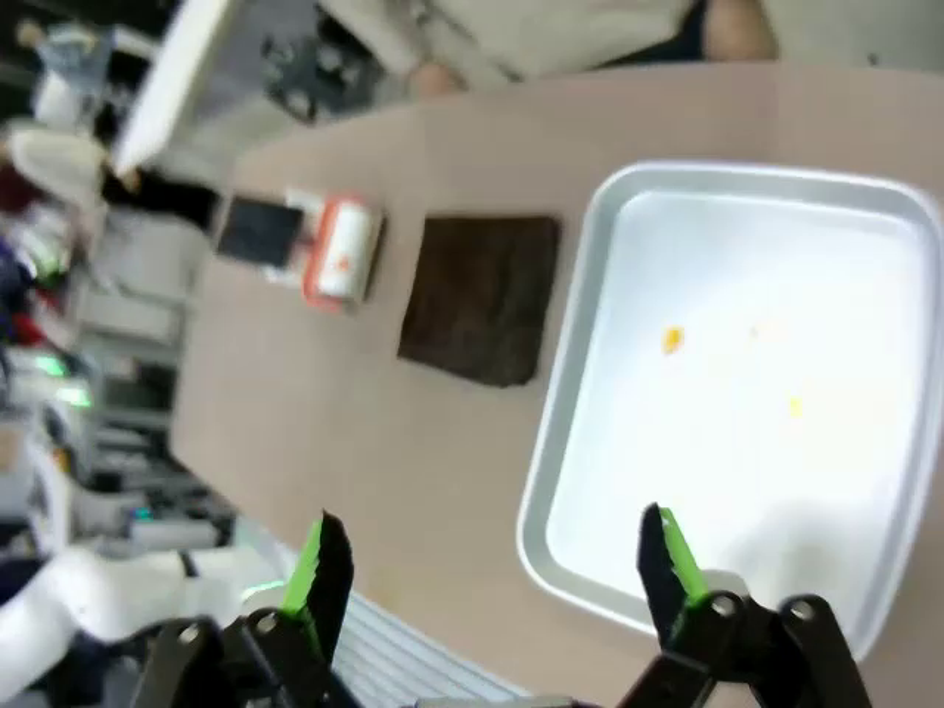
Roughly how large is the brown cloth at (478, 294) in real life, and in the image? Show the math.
Real size ≈ 15.9 cm
Edge pixels: (463, 376), (494, 217)
Size in the image = √((494 − 463)² + (376 − 217)²) = 162 px
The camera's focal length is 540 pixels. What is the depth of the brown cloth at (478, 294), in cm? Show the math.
Depth = focal length × real size ÷ size in the image = 540 × 15.9 ÷ 162 = 53.0 cm
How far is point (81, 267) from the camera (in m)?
1.708
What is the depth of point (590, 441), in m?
0.430
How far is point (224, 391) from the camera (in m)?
0.793
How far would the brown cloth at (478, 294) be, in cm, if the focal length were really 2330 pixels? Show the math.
Depth = focal length × real size ÷ size in the image = 2330 × 15.9 ÷ 162 = 228.7 cm
